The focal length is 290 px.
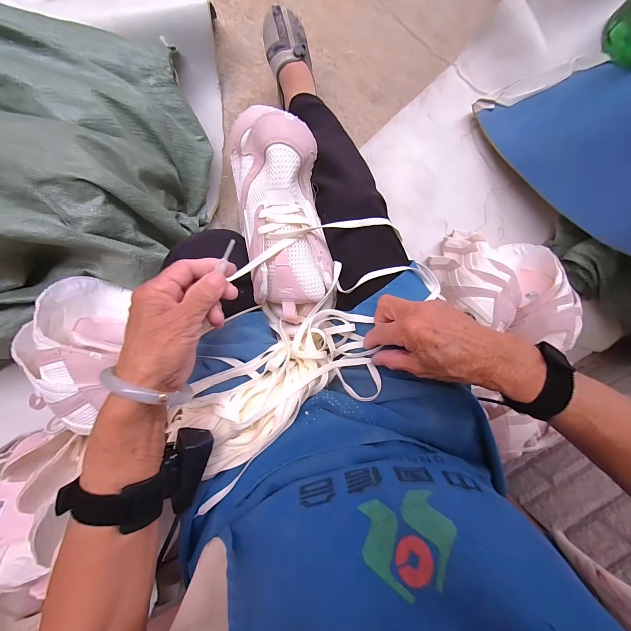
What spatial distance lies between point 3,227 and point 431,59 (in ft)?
2.950

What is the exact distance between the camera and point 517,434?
46.9 cm

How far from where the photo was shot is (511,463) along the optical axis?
0.622 m

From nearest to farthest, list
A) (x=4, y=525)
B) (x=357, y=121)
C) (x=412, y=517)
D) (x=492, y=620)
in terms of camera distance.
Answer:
(x=492, y=620)
(x=412, y=517)
(x=4, y=525)
(x=357, y=121)

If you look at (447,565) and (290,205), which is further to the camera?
(290,205)

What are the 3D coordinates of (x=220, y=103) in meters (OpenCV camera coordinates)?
(-0.212, -0.472, 0.654)

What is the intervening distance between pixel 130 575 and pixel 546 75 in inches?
43.74

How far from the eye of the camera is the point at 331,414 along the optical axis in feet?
1.072

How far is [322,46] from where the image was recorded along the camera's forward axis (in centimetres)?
67.9

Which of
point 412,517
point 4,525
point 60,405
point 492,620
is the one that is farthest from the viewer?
point 4,525

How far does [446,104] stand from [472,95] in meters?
0.064

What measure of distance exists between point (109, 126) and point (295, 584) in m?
0.596

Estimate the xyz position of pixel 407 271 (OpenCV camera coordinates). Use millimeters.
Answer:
(109, -52, 347)

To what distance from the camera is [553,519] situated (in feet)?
1.635

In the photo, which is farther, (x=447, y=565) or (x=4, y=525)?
(x=4, y=525)

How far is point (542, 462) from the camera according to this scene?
591 mm

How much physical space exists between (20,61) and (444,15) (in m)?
0.848

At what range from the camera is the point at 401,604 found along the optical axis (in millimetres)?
175

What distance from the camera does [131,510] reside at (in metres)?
0.219

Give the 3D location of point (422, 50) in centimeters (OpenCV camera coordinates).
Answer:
(25.4, -63.0, 69.7)

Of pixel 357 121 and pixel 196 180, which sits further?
pixel 357 121

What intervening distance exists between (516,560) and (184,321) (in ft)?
0.874

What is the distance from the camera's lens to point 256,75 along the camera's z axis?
0.663 metres
